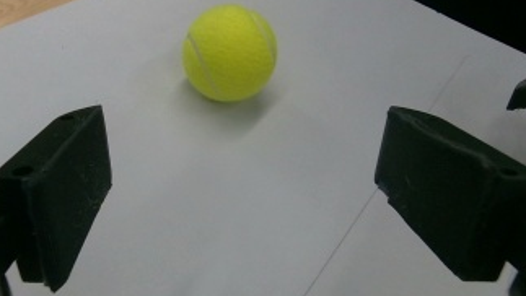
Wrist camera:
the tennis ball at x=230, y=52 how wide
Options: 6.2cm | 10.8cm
6.2cm
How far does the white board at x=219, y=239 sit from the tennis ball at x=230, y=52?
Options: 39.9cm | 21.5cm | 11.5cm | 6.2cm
11.5cm
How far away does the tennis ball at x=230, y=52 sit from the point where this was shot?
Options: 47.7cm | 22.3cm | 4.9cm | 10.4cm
22.3cm
